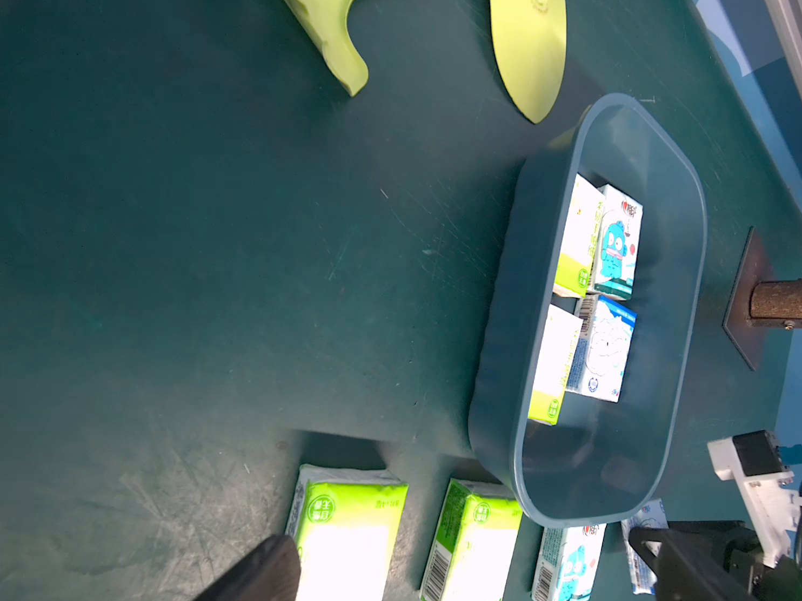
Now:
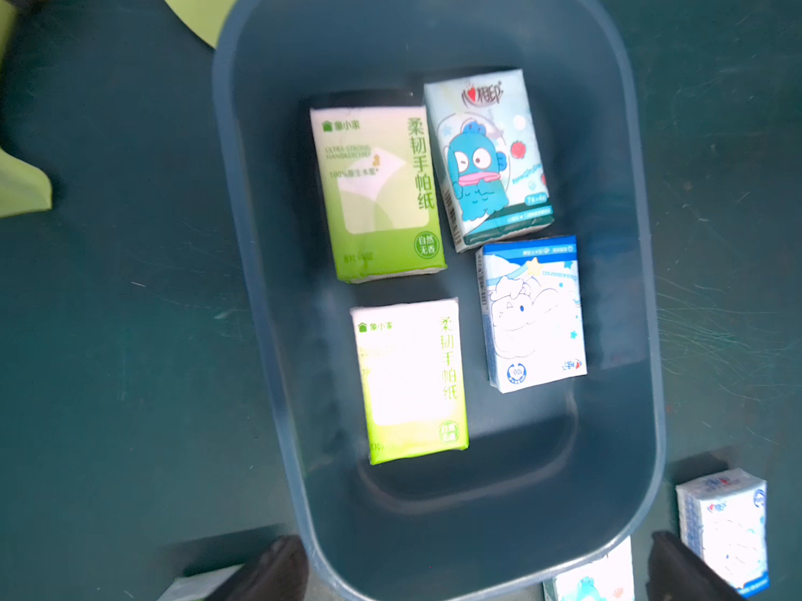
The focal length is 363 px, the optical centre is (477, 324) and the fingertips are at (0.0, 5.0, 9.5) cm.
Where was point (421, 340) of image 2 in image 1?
[565, 339]
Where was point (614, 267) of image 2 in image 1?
[648, 343]
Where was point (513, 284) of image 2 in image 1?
[607, 327]
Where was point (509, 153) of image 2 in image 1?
[629, 248]
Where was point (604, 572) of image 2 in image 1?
[589, 545]
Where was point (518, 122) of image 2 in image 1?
[635, 233]
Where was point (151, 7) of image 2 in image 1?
[475, 21]
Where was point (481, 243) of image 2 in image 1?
[599, 292]
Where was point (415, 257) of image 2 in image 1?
[577, 283]
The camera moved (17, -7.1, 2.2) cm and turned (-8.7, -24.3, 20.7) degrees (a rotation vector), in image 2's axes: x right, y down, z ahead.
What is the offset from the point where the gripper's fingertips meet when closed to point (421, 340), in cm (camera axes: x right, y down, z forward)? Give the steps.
In image 1: (565, 339)
Lens distortion: small
Without the rotation = (565, 339) rotated by (8.7, 24.3, -20.7) degrees = (747, 208)
Shift in x = 747 − 421 = 326 px
Pixels from centre = 747 − 477 = 270 px
Depth = (focal length × move right − pixels from centre × move ahead) ÷ shift = (363 × 17 − 270 × 2.2) ÷ 326 = (6171 − 594) ÷ 326 = 5577 ÷ 326 = 17.1 cm
Right of the camera = (x − centre x) × depth ÷ focal length = (421 − 477) × 17.1 ÷ 363 = -2.6 cm
Down from the camera = (y − centre y) × depth ÷ focal length = (340 − 324) × 17.1 ÷ 363 = 0.8 cm
Offset = (right, down, depth) − fingertips = (-2.6, 0.8, 17.1) − (0.0, 5.0, 9.5) = (-2.6, -4.2, 7.6) cm
If I closed now, would that point be between the fingertips? no
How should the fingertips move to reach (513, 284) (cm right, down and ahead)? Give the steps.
In image 1: (607, 327)
Lens distortion: small
Without the rotation = (607, 327) rotated by (8.7, 24.3, -20.7) degrees = (807, 168)
Shift in x = 807 − 513 = 294 px
Pixels from centre = 807 − 477 = 330 px
Depth = (focal length × move right − pixels from centre × move ahead) ÷ shift = (363 × 17 − 330 × 2.2) ÷ 294 = (6171 − 726) ÷ 294 = 5445 ÷ 294 = 18.5 cm
Right of the camera = (x − centre x) × depth ÷ focal length = (513 − 477) × 18.5 ÷ 363 = 1.8 cm
Down from the camera = (y − centre y) × depth ÷ focal length = (284 − 324) × 18.5 ÷ 363 = -2.0 cm
Offset = (right, down, depth) − fingertips = (1.8, -2.0, 18.5) − (0.0, 5.0, 9.5) = (1.8, -7.0, 9.0) cm
If I closed now, would that point be between the fingertips? no
